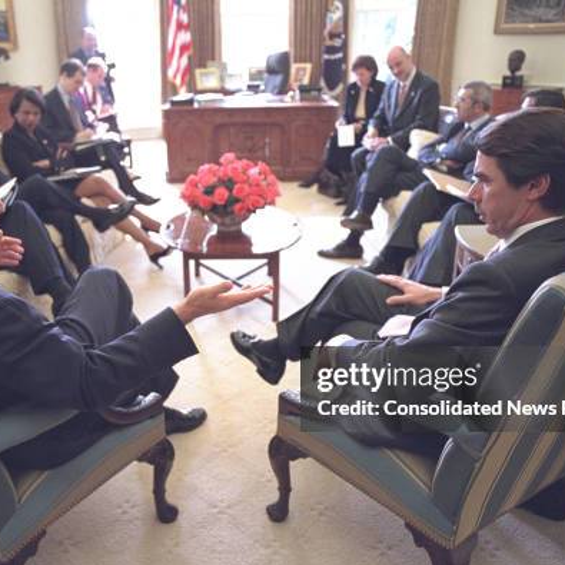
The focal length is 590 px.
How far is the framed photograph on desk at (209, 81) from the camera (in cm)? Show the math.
Endpoints: (194, 79), (221, 79)
True span ~ 32.0 cm
Apparent span = 221 - 194 = 27 px
Depth = focal length * true span / apparent span = 590 * 32.0 / 27 = 699.3 cm
